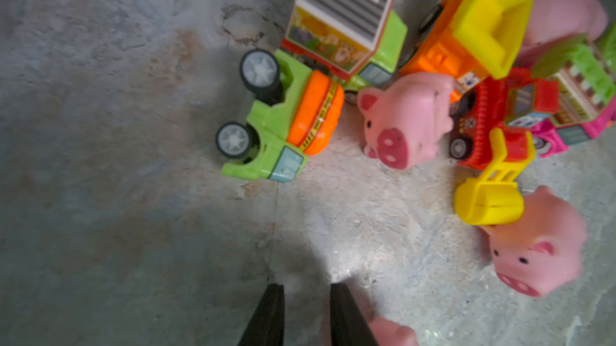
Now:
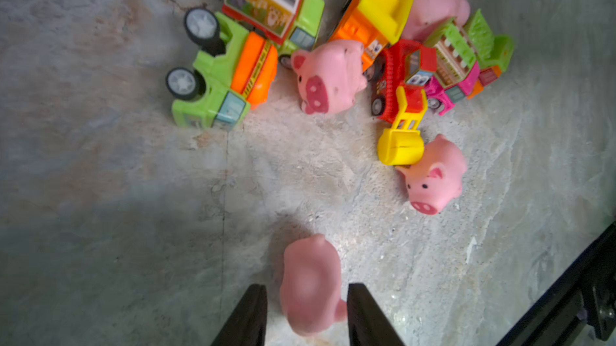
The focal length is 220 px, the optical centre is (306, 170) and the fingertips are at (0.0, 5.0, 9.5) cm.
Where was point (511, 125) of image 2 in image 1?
out of view
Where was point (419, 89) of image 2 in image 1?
[523, 131]
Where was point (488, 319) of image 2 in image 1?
out of view
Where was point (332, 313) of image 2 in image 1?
out of view
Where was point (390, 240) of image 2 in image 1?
[463, 313]
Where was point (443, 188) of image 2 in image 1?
[552, 267]
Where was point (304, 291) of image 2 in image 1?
out of view
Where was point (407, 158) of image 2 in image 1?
[499, 219]
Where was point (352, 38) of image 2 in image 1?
[438, 70]
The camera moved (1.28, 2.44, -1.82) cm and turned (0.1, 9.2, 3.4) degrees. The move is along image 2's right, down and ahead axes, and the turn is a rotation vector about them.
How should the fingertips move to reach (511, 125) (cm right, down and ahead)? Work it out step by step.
Match in image 1: out of view, so can't triangulate
Depth ~ 20.5 cm
Right of the camera ~ 19.1 cm
Down from the camera ~ -3.9 cm
Offset = (right, down, depth) - fingertips = (19.1, -3.9, 20.5) - (0.0, 5.0, 9.5) = (19.1, -8.9, 11.0) cm
Between the fingers? no
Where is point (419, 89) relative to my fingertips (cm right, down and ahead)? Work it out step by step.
Match in image 1: (523, 131)
Lens distortion: small
With the camera's turn undone = (523, 131) rotated by (-0.1, -9.2, -3.4) degrees = (460, 126)
Shift in x = 460 - 419 = 41 px
Pixels from centre = 460 - 306 = 154 px
Depth = (focal length * move right - pixels from centre * move ahead) / shift = (220 * 1.28 - 154 * (-1.82)) / 41 = (281.6 - (-280.28)) / 41 = 561.88 / 41 = 13.7 cm
Right of the camera ~ 7.0 cm
Down from the camera ~ -4.8 cm
Offset = (right, down, depth) - fingertips = (7.0, -4.8, 13.7) - (0.0, 5.0, 9.5) = (7.0, -9.8, 4.2) cm
Between the fingers? no
